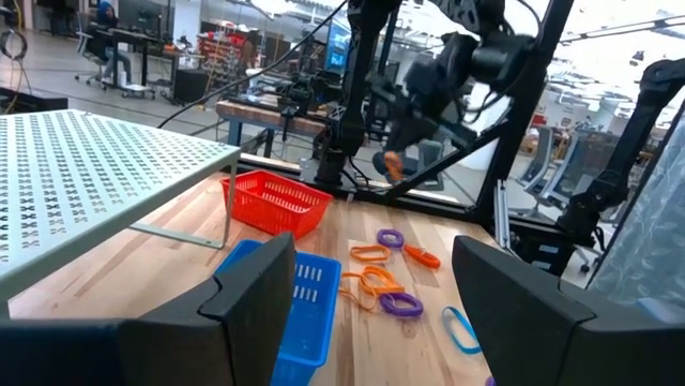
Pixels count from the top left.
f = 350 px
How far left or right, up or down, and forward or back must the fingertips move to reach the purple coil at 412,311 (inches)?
Move the gripper 2.8 inches right, 8.7 inches down and 9.9 inches forward.

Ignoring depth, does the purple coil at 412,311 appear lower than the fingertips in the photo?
Yes.

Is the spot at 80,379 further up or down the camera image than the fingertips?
The spot at 80,379 is further down in the camera image.

